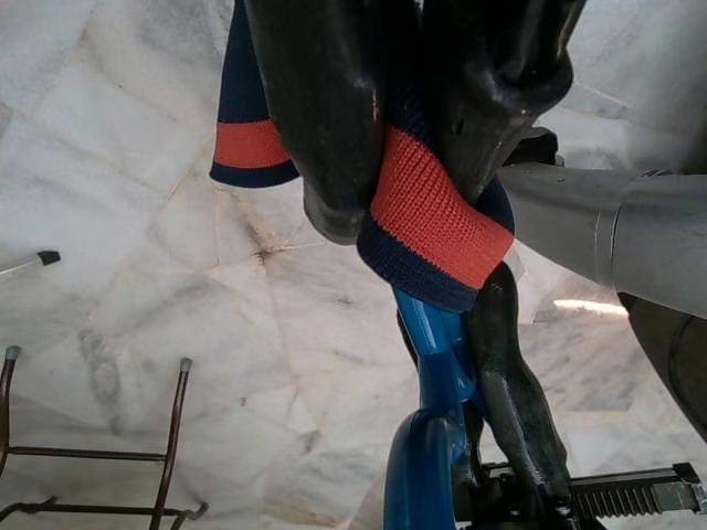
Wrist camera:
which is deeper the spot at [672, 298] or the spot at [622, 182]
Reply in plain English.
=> Of the spot at [672, 298] and the spot at [622, 182], the one farther from the camera is the spot at [622, 182].
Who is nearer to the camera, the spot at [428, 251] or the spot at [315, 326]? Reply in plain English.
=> Of the spot at [315, 326] and the spot at [428, 251], the one nearer the lens is the spot at [428, 251].
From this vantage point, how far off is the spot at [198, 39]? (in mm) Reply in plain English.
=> The camera sees the spot at [198, 39] at a depth of 720 millimetres.
